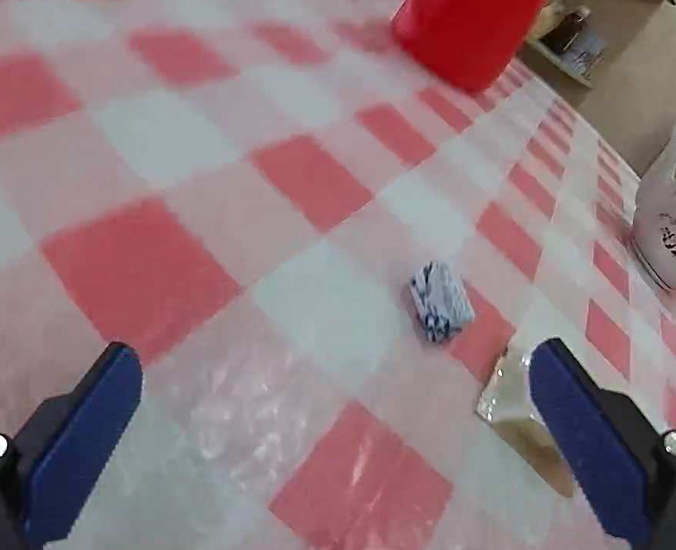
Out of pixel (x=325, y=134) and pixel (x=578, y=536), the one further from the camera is pixel (x=325, y=134).
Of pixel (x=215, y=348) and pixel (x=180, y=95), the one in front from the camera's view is pixel (x=215, y=348).
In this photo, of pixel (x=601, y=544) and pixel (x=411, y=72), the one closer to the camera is pixel (x=601, y=544).
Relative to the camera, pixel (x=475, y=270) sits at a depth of 270 millimetres.
